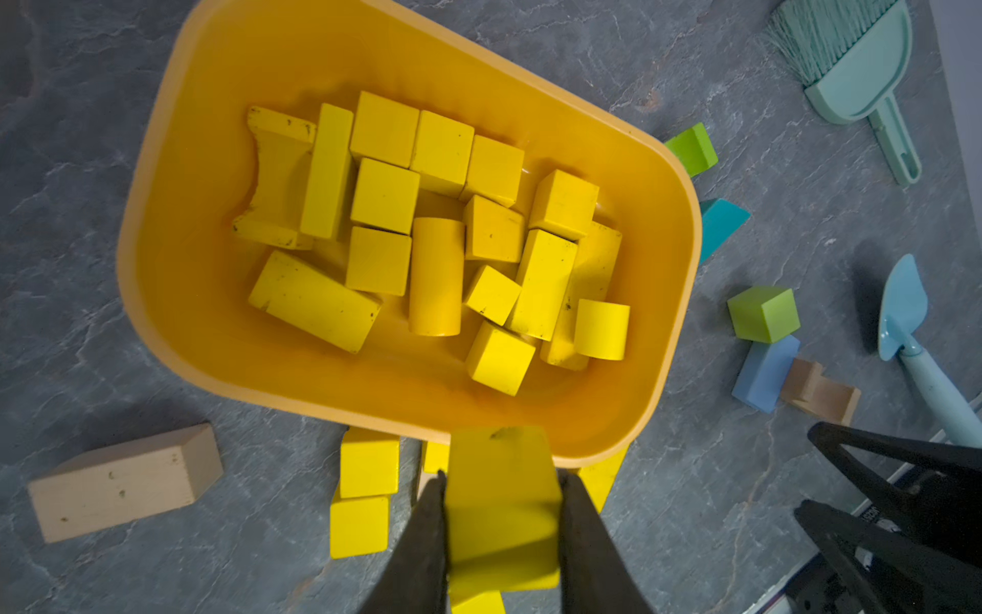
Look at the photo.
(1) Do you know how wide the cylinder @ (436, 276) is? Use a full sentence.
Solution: The width of the cylinder @ (436, 276) is 1.1 inches.
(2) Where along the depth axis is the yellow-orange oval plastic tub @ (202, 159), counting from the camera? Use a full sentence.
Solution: The camera depth at the yellow-orange oval plastic tub @ (202, 159) is 5.7 inches.
